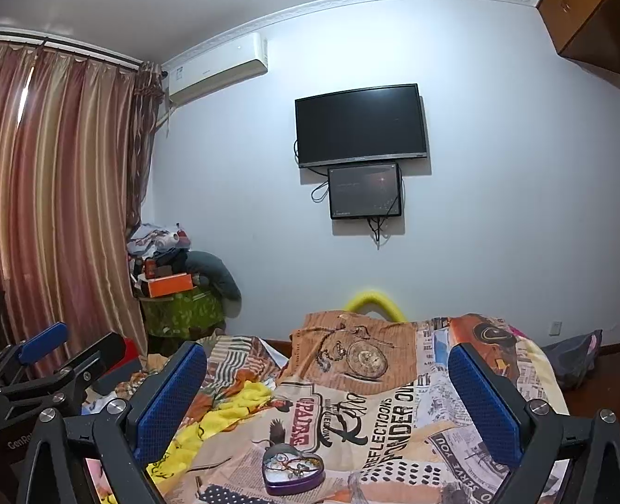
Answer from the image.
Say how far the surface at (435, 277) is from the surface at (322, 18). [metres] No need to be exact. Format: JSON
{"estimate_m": 1.9}
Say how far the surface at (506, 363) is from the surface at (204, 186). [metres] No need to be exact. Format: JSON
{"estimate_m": 2.0}
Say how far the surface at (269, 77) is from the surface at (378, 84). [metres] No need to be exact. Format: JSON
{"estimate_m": 0.7}
